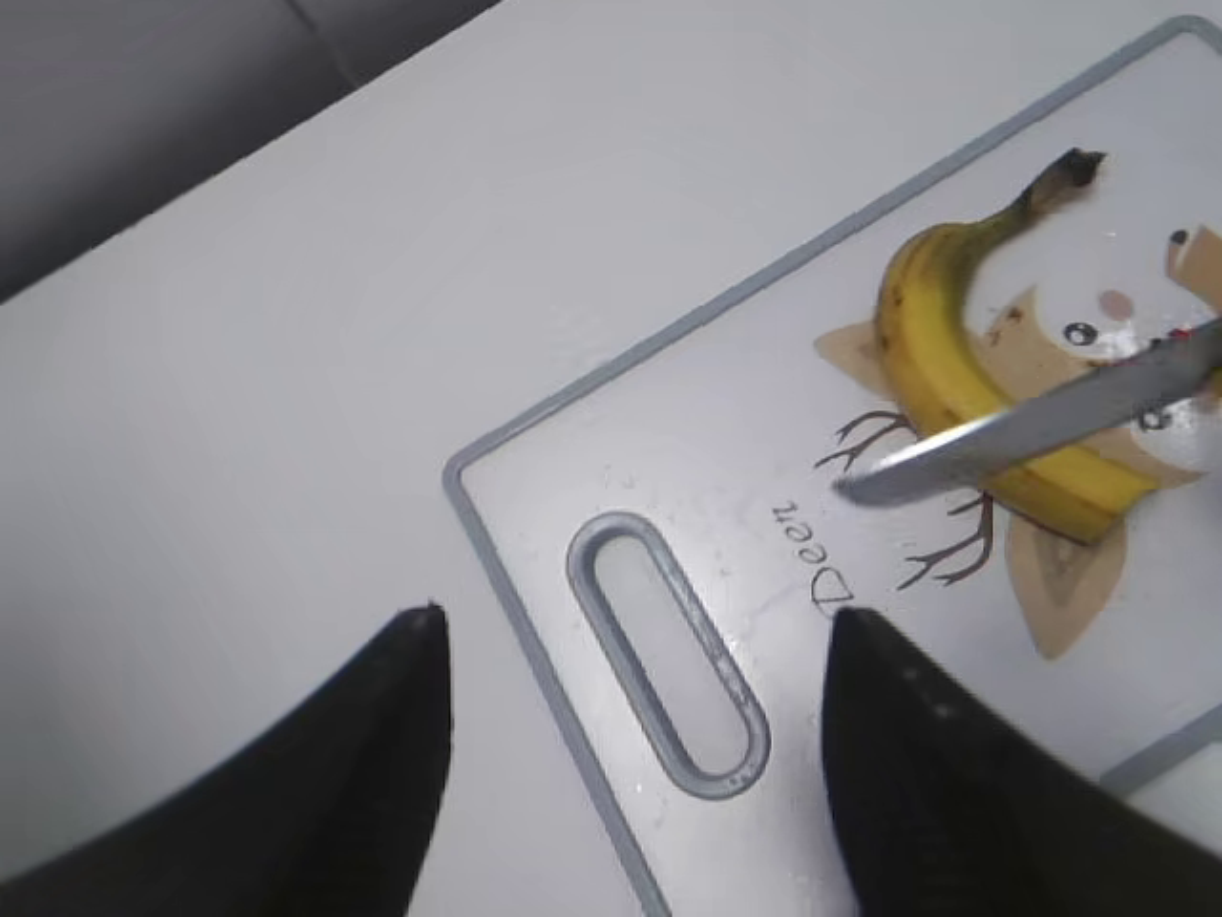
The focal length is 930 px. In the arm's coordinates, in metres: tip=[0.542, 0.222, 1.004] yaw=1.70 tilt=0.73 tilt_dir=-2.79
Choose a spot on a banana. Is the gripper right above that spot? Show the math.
Banana: pixel (934, 321)
Spot straight below the gripper: (748, 744)
Offset right in the image: about 0.074 m
Offset up in the image: about 0.143 m
Image right, in the arm's axes = (cos(yaw), sin(yaw)) = (cos(1.70), sin(1.70)) = (-0.129, 0.992)
Image up, in the arm's axes = (-sin(yaw), cos(yaw)) = (-0.992, -0.129)
Move = offset right * image right + offset up * image up = 0.074 * (-0.129, 0.992) + 0.143 * (-0.992, -0.129) = (-0.151, 0.055) m
Goal = tip + move = (0.542, 0.222) + (-0.151, 0.055) = (0.391, 0.277) m
Length of the move = sqrt((-0.151)^2 + 0.055^2) = 0.161 m
Lined up (within 0.02 m)? 0.161 >= 0.02, so no
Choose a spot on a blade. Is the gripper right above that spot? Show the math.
Blade: pixel (1041, 426)
Spot straight below the gripper: (748, 744)
Offset right in the image: about 0.105 m
Offset up in the image: about 0.101 m
Image right, in the arm's axes = (cos(yaw), sin(yaw)) = (cos(1.70), sin(1.70)) = (-0.129, 0.992)
Image up, in the arm's axes = (-sin(yaw), cos(yaw)) = (-0.992, -0.129)
Move = offset right * image right + offset up * image up = 0.105 * (-0.129, 0.992) + 0.101 * (-0.992, -0.129) = (-0.114, 0.091) m
Goal = tip + move = (0.542, 0.222) + (-0.114, 0.091) = (0.428, 0.313) m
Length of the move = sqrt((-0.114)^2 + 0.091^2) = 0.146 m
Lined up (within 0.02 m)? 0.146 >= 0.02, so no
